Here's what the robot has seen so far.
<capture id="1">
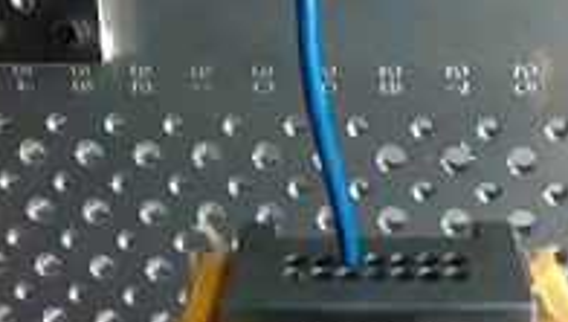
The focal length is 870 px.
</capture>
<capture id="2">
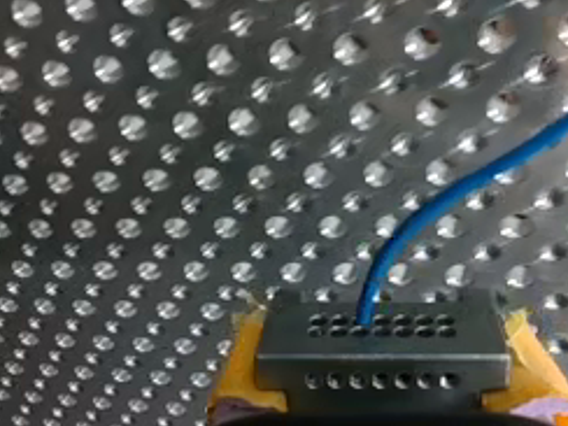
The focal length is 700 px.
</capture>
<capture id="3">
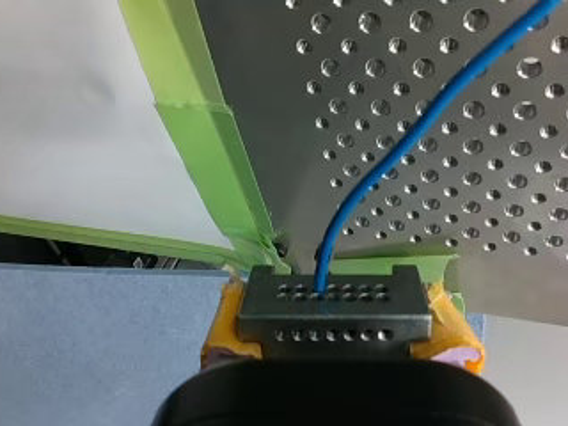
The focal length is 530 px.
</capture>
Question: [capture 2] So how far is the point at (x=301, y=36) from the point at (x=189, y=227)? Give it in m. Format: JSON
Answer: {"value_m": 0.088}

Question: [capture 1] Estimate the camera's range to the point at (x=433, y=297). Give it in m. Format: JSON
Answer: {"value_m": 0.112}

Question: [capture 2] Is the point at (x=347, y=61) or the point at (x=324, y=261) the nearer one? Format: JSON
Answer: {"value": "point at (x=347, y=61)"}

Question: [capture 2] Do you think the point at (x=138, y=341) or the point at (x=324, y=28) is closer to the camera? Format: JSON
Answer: {"value": "point at (x=324, y=28)"}

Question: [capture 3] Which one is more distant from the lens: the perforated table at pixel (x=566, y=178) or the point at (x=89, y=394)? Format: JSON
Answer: {"value": "point at (x=89, y=394)"}

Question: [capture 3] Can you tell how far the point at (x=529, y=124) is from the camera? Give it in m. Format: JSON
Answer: {"value_m": 0.222}

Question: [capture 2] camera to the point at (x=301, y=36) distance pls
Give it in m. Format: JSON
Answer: {"value_m": 0.200}

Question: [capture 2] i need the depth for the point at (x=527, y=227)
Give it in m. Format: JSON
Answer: {"value_m": 0.208}

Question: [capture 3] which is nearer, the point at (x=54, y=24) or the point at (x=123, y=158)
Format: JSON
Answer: {"value": "point at (x=54, y=24)"}

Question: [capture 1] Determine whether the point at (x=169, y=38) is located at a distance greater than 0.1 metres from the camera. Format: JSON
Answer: {"value": true}

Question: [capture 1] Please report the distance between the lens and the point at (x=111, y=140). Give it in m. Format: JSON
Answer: {"value_m": 0.290}

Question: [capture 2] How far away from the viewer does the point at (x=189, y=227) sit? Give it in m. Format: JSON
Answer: {"value_m": 0.257}

